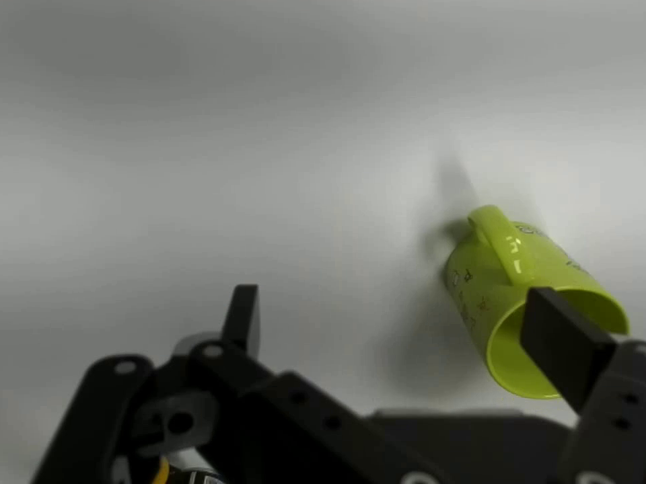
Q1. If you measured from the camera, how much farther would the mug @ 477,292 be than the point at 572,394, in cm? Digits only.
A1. 18.7

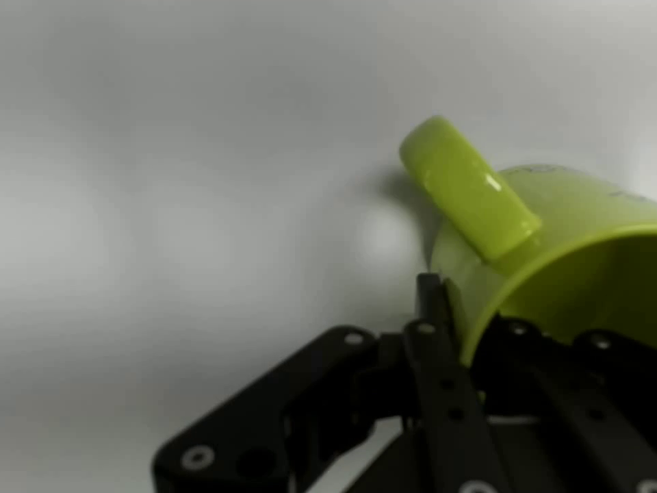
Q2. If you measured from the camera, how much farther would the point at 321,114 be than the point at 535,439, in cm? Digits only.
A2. 11.8

